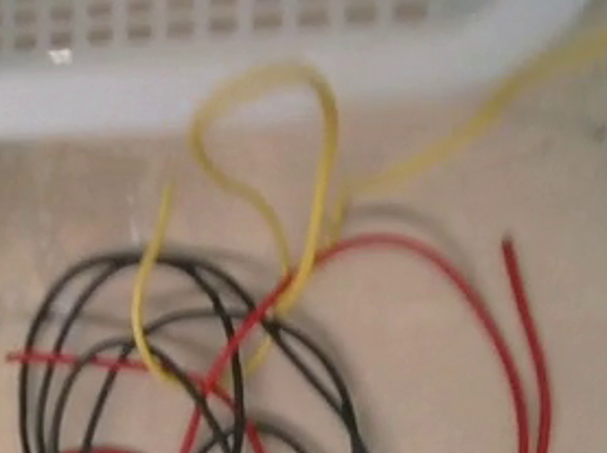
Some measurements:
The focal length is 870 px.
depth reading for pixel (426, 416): 0.281 m
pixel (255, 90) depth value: 0.193 m
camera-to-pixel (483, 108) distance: 0.285 m
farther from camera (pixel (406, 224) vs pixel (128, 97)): pixel (406, 224)
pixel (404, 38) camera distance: 0.187 m
